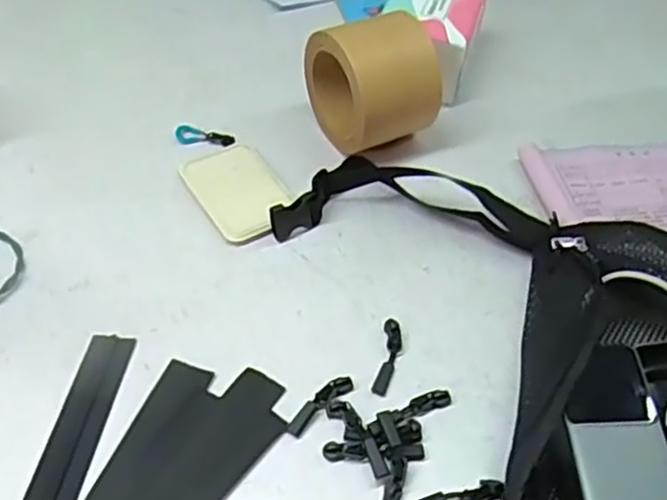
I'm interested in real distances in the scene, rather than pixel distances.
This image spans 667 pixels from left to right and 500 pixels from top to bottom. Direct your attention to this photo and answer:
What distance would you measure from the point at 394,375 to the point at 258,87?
0.348m

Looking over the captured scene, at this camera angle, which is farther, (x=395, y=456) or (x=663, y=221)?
(x=663, y=221)

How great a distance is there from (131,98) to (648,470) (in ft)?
1.766

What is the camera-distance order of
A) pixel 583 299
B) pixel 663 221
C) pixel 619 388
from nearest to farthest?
pixel 619 388 → pixel 583 299 → pixel 663 221

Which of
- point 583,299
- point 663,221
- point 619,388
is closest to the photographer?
point 619,388

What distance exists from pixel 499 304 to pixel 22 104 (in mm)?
467

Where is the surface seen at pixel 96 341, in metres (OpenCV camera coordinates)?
(-0.163, 0.063, 0.467)

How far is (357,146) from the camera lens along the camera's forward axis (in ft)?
1.854

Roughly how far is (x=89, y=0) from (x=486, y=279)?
0.546 metres

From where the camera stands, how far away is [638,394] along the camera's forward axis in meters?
0.391

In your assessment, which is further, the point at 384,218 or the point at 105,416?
the point at 384,218

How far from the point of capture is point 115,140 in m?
0.622

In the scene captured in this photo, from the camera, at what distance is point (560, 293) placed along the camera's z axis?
18.22 inches

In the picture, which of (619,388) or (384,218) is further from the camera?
(384,218)

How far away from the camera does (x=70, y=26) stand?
0.720 metres

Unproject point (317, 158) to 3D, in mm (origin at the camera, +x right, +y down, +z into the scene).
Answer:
(-14, -80, 599)

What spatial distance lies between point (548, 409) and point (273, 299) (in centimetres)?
20.6

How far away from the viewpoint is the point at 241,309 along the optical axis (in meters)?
0.488

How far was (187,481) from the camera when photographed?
40.3 centimetres

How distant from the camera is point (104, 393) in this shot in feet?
1.444

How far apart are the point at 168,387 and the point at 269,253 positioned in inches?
5.22

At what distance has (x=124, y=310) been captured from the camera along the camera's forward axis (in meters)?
0.485

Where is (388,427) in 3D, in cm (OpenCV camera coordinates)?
(3.3, 10.8, 41.6)
